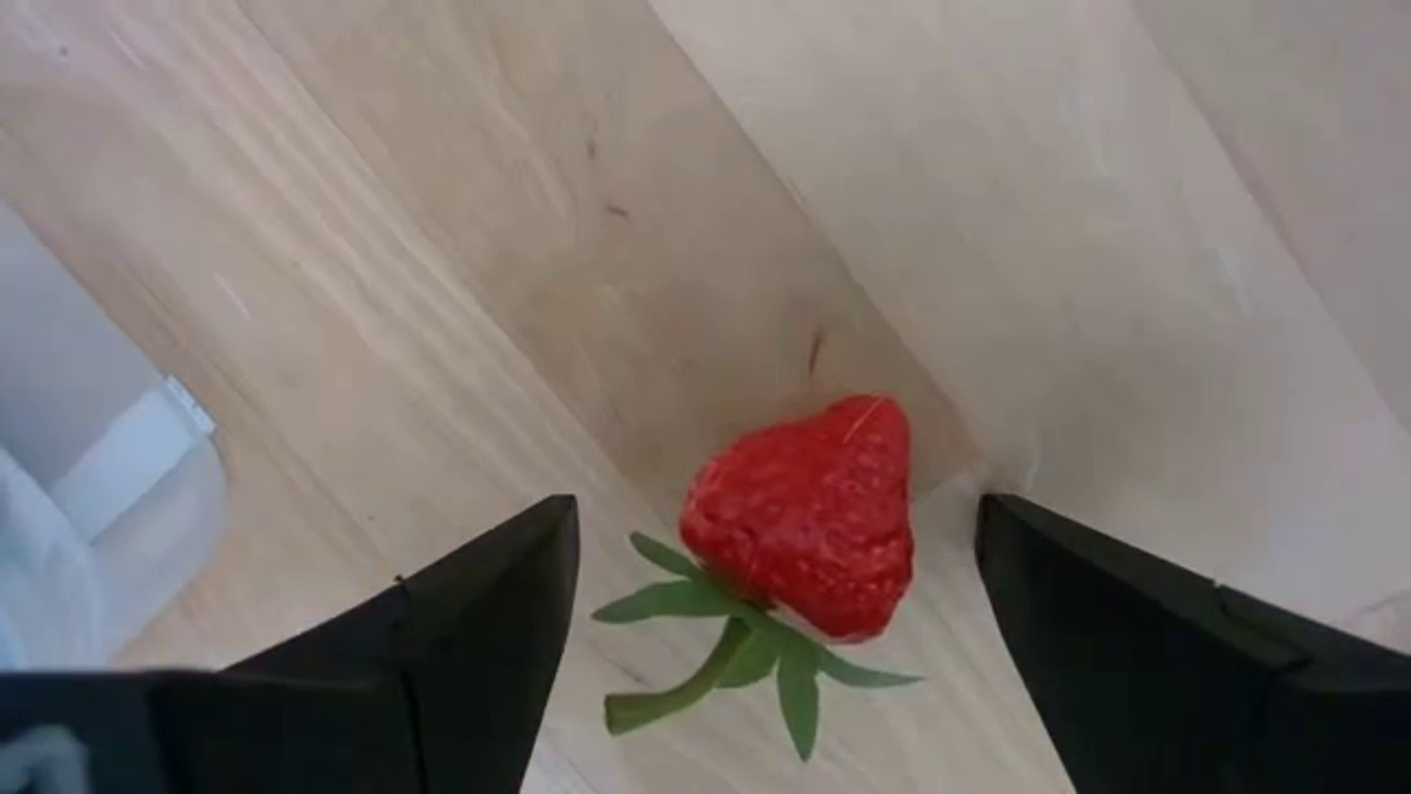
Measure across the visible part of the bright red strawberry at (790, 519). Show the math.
True size ~ 3.0 cm
Edge pixels: (682, 522), (906, 517)
Size in pixels = sqrt((906 - 682)**2 + (522 - 517)**2) = 224 px
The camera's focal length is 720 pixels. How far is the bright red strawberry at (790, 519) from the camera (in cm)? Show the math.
Depth = focal length * true size / size in pixels = 720 * 3.0 / 224 = 9.6 cm
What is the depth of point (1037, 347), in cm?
10.2
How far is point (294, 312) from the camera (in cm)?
11.9
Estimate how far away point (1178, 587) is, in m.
0.072
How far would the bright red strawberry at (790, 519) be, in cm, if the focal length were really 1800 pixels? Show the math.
Depth = focal length * true size / size in pixels = 1800 * 3.0 / 224 = 24.1 cm
